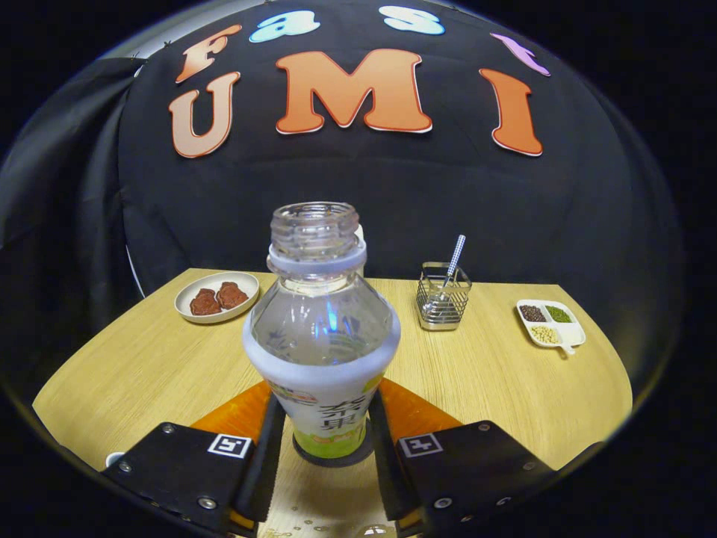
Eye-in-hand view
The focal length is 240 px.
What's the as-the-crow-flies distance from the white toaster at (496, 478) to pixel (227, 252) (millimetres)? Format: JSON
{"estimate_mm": null}
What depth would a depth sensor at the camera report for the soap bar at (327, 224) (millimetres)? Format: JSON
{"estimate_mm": null}
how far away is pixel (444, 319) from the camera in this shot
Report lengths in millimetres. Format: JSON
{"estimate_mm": 388}
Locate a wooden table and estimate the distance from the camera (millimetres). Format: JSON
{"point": [143, 373], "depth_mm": 224}
